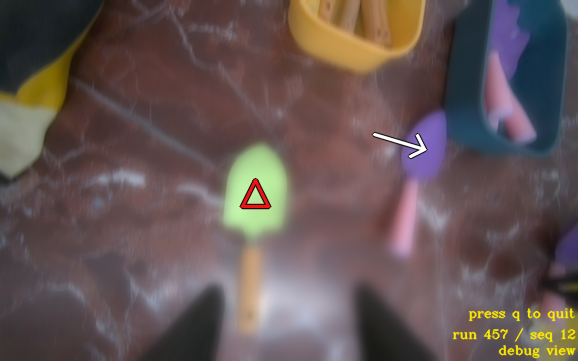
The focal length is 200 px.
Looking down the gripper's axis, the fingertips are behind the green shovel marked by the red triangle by 5.9 in.
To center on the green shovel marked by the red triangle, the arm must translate left.
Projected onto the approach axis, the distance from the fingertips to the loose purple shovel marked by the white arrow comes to 9.3 in.
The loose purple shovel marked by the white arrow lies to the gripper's right.
